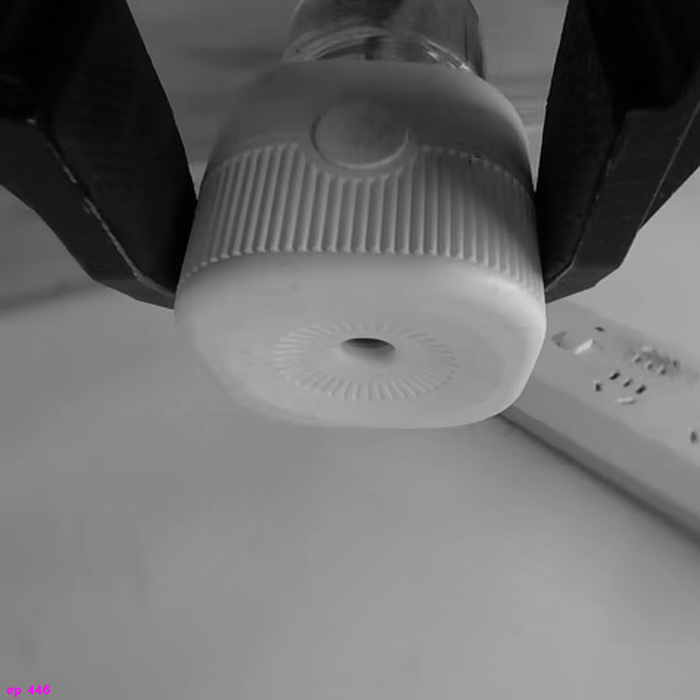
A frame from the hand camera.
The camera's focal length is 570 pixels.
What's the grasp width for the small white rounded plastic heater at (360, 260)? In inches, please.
1.9
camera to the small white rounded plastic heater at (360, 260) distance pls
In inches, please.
2.8
